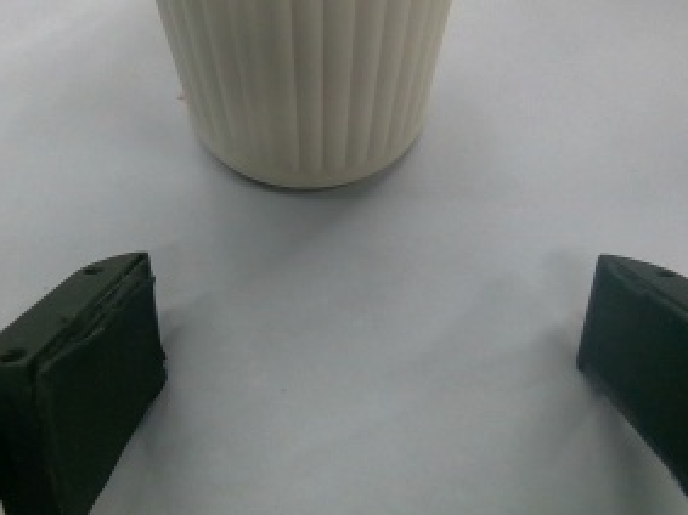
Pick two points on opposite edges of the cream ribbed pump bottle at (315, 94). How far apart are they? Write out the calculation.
True size ≈ 5.1 cm
Opposite edges: (183, 94), (429, 94)
Size in pixels = 429 - 183 = 246 px
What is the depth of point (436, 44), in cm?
9.8
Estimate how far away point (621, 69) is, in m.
0.136
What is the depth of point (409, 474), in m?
0.095
